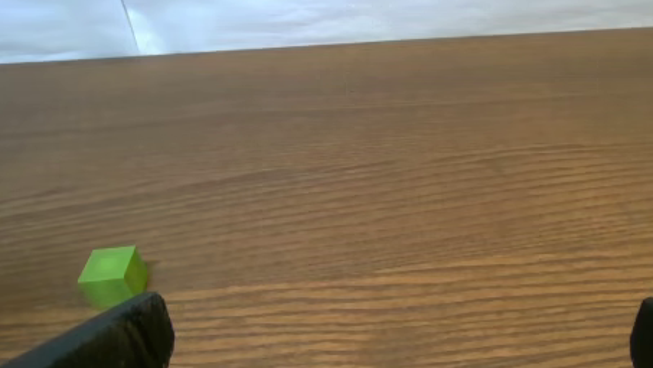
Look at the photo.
Along where the gripper points, the separation between its tips and the green cube at <114, 277> is 146 millimetres.
To line up with the green cube at <114, 277>, the gripper must shift left.
